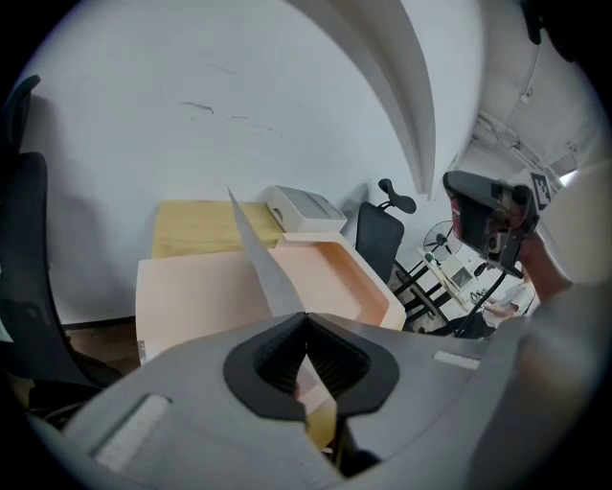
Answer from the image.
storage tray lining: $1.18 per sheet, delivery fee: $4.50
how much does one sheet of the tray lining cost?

$1.18

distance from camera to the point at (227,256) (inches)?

11.5

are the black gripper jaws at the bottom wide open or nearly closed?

nearly closed

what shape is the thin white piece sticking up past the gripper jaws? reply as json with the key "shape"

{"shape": "long pointed triangle"}

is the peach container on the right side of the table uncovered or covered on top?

uncovered

